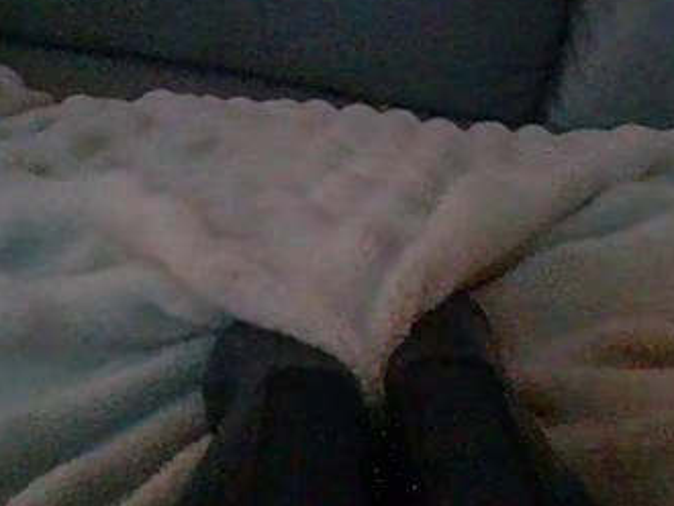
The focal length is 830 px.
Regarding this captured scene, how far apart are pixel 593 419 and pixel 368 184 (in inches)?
2.04

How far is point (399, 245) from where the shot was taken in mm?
106

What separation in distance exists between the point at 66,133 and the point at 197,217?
5.8 cm

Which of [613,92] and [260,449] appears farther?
[613,92]

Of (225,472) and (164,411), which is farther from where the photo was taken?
(164,411)

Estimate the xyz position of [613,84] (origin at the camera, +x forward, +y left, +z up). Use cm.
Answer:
(57.1, -18.6, 11.4)

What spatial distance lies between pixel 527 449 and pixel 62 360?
65 mm

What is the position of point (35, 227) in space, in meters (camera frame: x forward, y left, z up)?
(0.119, 0.044, 0.004)

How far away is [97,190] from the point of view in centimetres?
12.0

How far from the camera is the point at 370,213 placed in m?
0.117

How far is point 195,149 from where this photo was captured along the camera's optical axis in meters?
0.152

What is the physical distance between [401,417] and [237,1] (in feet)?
1.832

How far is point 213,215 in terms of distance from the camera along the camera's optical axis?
116 millimetres

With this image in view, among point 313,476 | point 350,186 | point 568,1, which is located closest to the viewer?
point 313,476

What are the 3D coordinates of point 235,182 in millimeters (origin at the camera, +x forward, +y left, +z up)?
(134, 17, 11)

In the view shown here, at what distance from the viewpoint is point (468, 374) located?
0.075m

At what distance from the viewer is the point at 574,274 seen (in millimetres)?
116

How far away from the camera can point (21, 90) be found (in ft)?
0.580

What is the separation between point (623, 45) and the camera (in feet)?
1.837

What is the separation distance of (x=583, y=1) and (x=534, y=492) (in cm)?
55.2

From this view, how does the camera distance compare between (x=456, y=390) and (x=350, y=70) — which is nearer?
(x=456, y=390)

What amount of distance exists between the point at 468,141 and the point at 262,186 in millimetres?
48

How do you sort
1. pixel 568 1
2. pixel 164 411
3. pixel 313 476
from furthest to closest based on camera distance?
pixel 568 1 → pixel 164 411 → pixel 313 476
